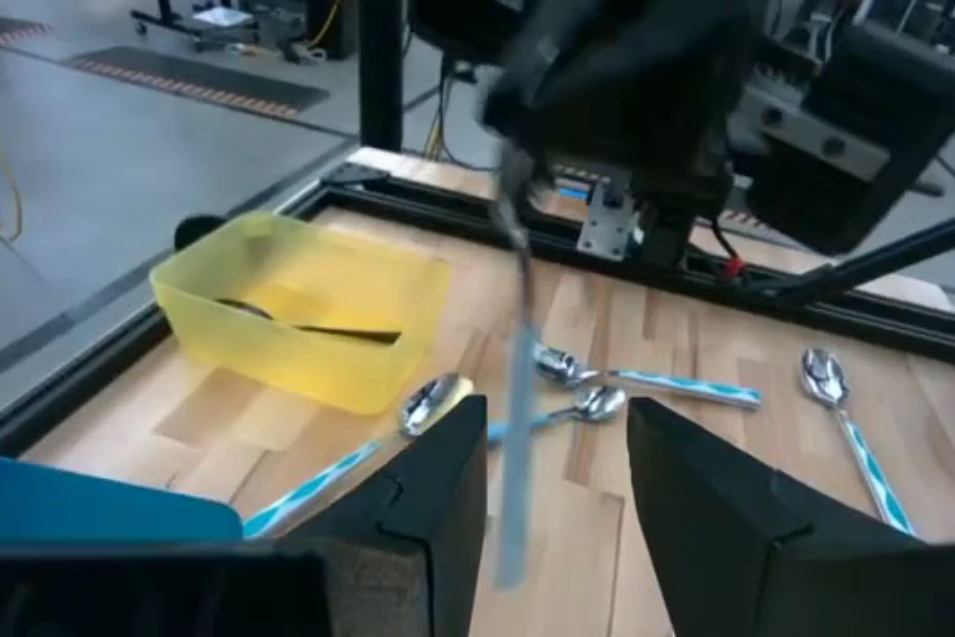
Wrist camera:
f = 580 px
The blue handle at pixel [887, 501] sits 40 cm from the gripper's fingertips.
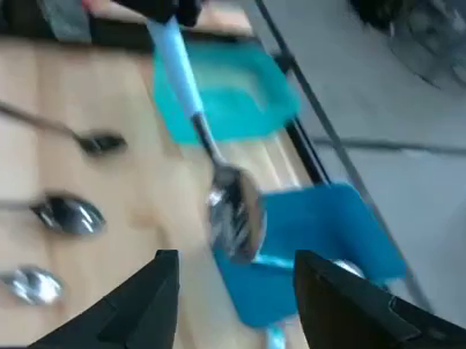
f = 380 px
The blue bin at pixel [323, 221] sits 40 cm from the gripper's fingertips.
